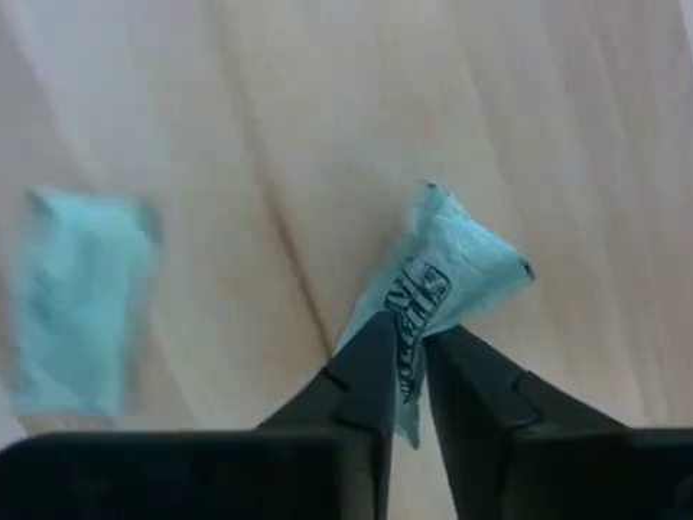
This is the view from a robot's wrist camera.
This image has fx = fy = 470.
[request] Determine whether the spot at pixel (22,298) is positioned farther from the camera than the spot at pixel (524,94).
A. No
B. Yes
[reply] B
[request] Is the spot at pixel (545,347) more than 0.21 meters from where the picture was taken?
A. No
B. Yes
[reply] A
[request] I want to know how far the spot at pixel (22,298) is from the spot at pixel (302,249).
A. 0.129 meters
B. 0.068 meters
[reply] B
[request] The spot at pixel (612,278) is how far from the camera?
A. 0.050 meters
B. 0.071 meters
C. 0.036 meters
D. 0.100 meters
[reply] D
[request] how far away is the spot at pixel (302,249) from the camera in this shot
A. 0.062 meters
B. 0.035 meters
C. 0.107 meters
D. 0.020 meters
[reply] C
[request] What's the distance from my viewpoint to the spot at pixel (240,389)?
A. 0.116 meters
B. 0.066 meters
[reply] A
